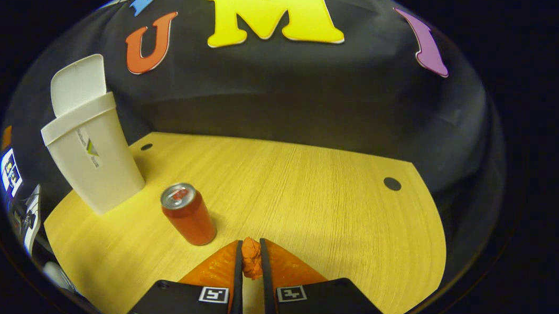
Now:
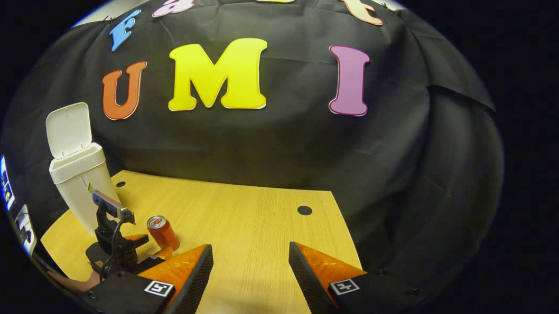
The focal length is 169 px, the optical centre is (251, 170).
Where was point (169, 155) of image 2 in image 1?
[209, 105]
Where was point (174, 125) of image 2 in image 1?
[216, 64]
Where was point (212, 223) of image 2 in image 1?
[271, 196]
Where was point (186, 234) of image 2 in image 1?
[229, 215]
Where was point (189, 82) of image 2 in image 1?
[236, 15]
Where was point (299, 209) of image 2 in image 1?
[386, 182]
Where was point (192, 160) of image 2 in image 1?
[241, 110]
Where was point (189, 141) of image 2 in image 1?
[237, 84]
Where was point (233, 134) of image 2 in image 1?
[301, 73]
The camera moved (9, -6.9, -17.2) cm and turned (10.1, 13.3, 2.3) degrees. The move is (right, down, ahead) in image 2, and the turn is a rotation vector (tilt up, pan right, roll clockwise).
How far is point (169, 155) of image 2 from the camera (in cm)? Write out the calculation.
Same point in image 1: (209, 105)
Lens distortion: too large to triangulate
Estimated depth ≈ 64.6 cm
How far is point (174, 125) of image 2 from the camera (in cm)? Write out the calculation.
Same point in image 1: (216, 64)
Lens distortion: too large to triangulate
Estimated depth ≈ 57.4 cm
